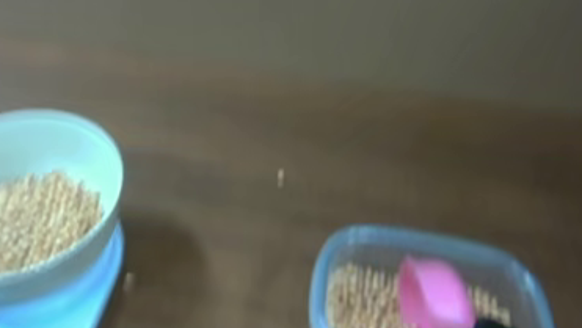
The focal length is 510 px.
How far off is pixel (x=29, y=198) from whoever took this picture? 40.1 cm
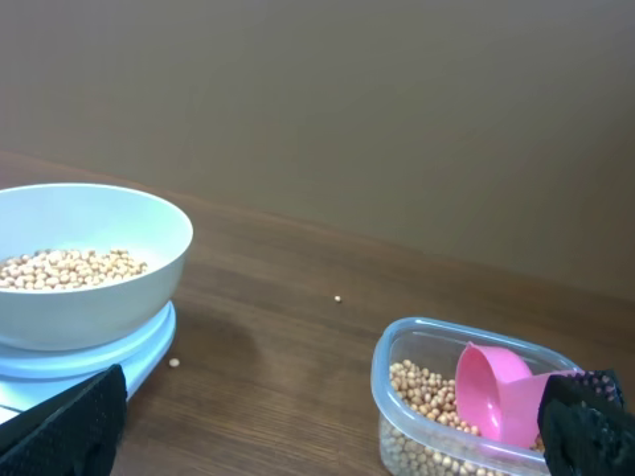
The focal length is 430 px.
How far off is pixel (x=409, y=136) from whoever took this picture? 56.6 cm
